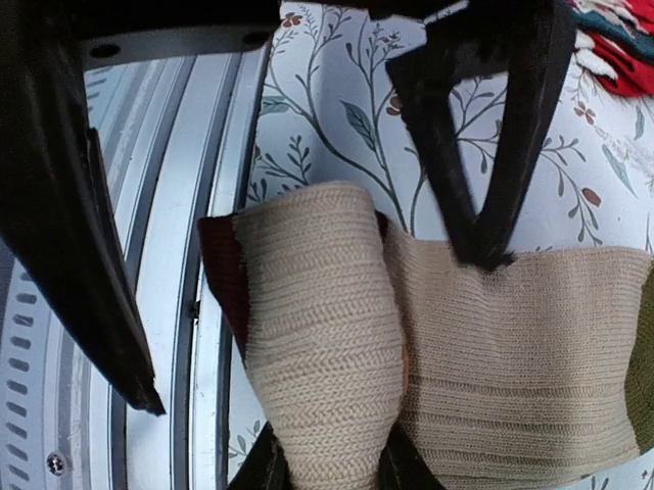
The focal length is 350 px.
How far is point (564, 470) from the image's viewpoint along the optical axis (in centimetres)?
8.1

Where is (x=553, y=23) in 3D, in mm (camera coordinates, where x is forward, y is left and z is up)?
(63, -56, 55)

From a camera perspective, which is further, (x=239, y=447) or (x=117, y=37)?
(x=239, y=447)

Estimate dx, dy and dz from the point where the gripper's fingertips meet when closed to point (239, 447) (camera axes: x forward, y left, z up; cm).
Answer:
(1.0, 3.2, -1.9)

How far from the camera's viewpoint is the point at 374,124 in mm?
143

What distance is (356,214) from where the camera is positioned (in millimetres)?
83

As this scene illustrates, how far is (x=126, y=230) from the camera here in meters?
0.13

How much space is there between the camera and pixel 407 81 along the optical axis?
0.11m

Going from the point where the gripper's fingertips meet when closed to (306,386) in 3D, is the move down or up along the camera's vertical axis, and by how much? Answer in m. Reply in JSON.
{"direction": "up", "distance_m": 0.023}

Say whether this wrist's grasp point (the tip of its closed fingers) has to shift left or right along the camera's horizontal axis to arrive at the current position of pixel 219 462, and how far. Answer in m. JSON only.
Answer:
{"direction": "left", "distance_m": 0.040}

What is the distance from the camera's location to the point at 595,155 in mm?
134

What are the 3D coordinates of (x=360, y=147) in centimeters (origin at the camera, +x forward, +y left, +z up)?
(13.9, -1.3, 3.9)

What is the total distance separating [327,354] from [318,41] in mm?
161

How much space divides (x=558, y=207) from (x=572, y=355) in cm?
6.4

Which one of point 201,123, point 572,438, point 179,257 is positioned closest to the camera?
point 572,438

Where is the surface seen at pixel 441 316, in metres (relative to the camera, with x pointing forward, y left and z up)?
(0.108, -0.037, -0.024)

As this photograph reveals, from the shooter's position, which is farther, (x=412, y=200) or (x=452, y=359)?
(x=412, y=200)

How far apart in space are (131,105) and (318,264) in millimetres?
153

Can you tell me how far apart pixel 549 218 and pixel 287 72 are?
13.8cm

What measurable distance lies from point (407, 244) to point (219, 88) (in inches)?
4.68

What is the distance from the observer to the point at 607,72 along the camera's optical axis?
13.8 cm

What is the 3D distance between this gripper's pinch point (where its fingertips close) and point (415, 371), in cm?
3.0

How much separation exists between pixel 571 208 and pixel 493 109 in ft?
0.19

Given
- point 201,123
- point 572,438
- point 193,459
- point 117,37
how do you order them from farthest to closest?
point 201,123 > point 193,459 > point 572,438 > point 117,37

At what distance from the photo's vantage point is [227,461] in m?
0.10

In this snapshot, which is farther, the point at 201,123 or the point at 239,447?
the point at 201,123

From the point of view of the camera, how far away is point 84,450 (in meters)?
0.10
